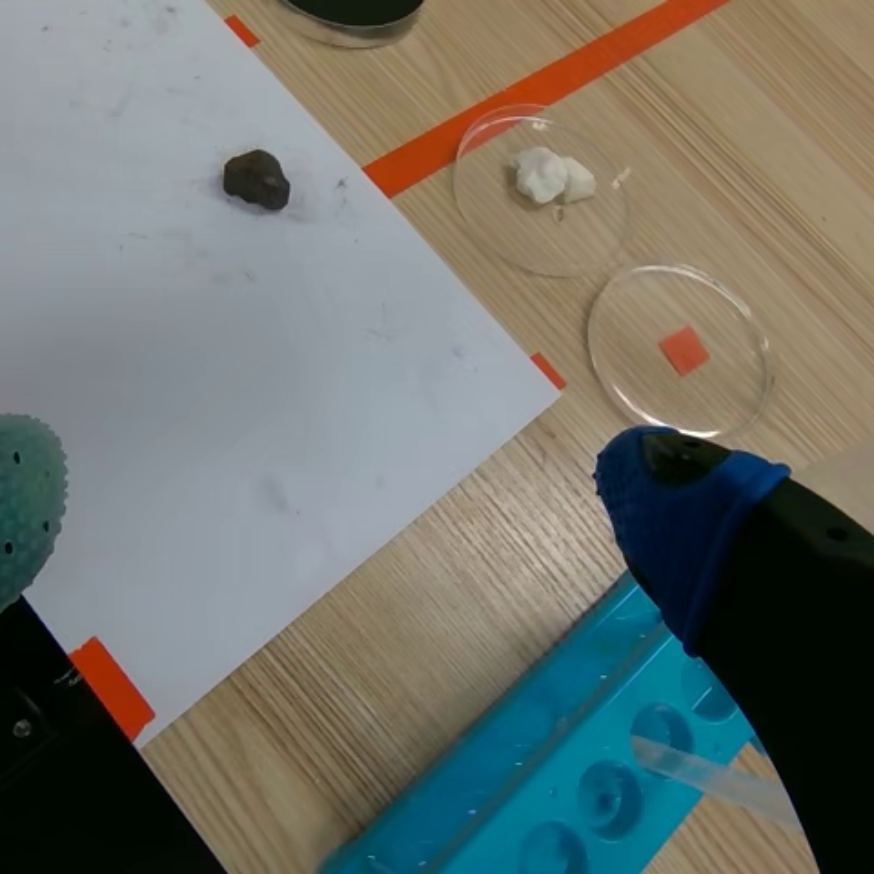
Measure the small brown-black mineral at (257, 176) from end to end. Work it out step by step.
Physical size ≈ 2.8 cm
Edge pixels: (227, 165), (290, 189)
Size in pixels = sqrt((290 - 227)^2 + (189 - 165)^2) = 67 px
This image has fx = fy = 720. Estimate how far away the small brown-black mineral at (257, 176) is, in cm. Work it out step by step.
Depth = focal length * physical size / size in pixels = 720 * 2.8 / 67 = 30.1 cm
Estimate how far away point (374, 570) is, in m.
0.268
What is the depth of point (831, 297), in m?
0.363
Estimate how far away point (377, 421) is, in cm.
28.8
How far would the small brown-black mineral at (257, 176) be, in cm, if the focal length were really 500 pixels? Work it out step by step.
Depth = focal length * physical size / size in pixels = 500 * 2.8 / 67 = 20.9 cm
